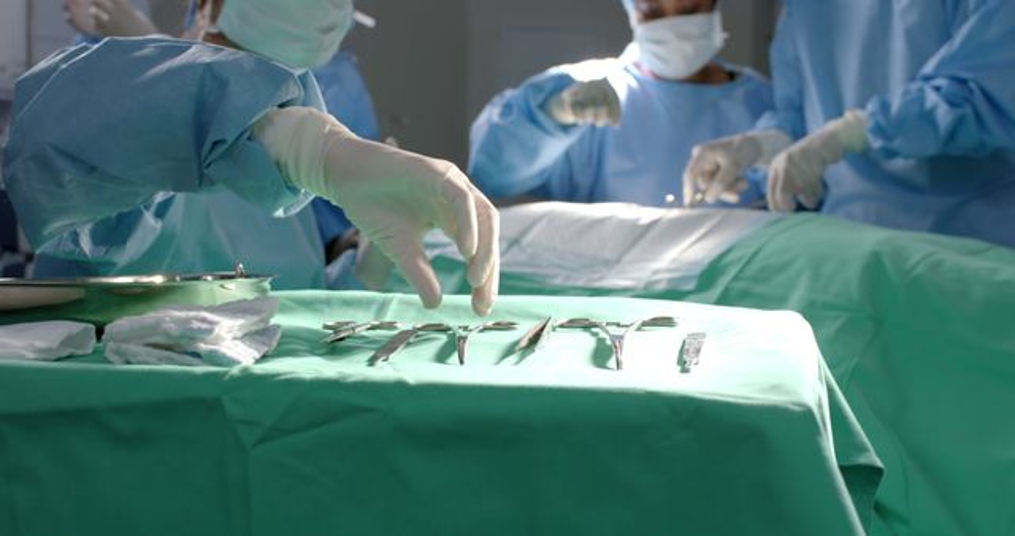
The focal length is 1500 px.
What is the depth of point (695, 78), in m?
2.279
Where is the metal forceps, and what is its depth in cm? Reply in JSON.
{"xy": [624, 335], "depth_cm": 120.6}
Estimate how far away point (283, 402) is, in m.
1.054
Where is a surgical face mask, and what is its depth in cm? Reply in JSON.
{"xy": [679, 43], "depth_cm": 218.5}
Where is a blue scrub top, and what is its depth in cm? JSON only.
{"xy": [609, 149], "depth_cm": 225.9}
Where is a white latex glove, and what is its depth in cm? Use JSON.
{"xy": [390, 199], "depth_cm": 125.5}
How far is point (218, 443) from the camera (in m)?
1.056
